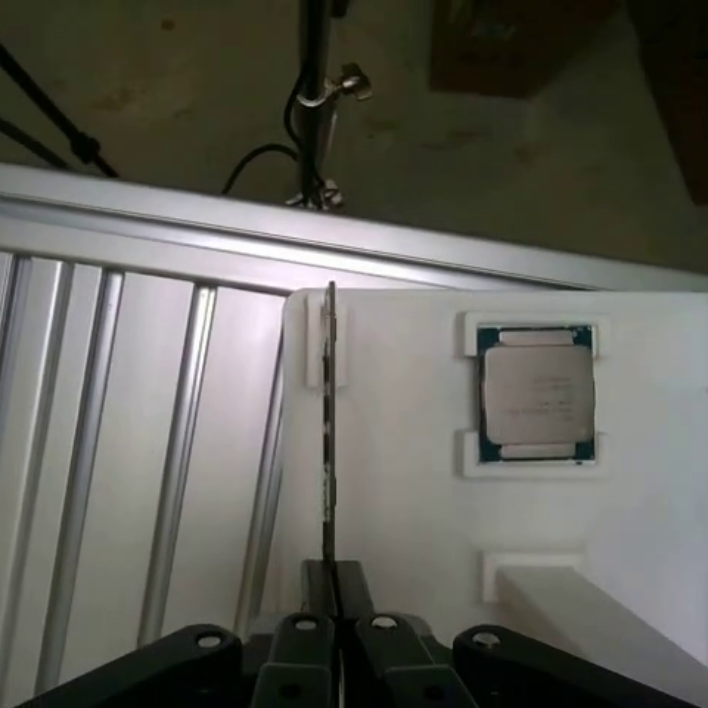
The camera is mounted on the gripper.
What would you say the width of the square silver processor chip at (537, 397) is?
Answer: 0.043m
